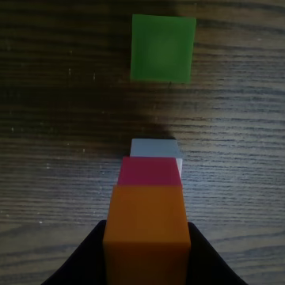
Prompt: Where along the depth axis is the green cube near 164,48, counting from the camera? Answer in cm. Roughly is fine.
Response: Around 11 cm.

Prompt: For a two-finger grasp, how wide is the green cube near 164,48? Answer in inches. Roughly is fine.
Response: I'd say 1 in.

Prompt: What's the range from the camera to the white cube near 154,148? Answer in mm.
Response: Its depth is about 140 mm.

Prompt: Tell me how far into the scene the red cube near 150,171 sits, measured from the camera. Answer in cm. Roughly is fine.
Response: That's 11 cm.

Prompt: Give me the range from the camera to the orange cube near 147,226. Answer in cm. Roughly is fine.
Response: Close to 8 cm.

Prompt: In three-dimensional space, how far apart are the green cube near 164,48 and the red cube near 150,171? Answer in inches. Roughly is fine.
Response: Roughly 2 in in a straight line.

